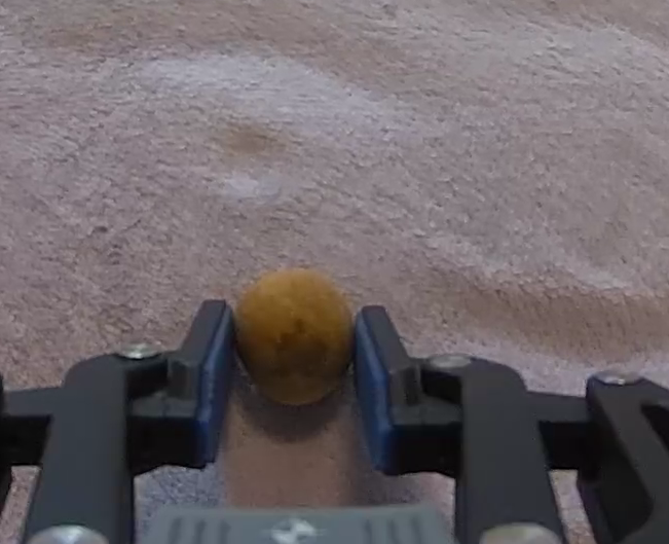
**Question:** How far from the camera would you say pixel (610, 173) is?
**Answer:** 208 millimeters

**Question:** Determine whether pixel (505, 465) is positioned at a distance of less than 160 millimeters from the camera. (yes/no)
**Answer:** Yes

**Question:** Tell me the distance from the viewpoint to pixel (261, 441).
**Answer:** 152 millimeters

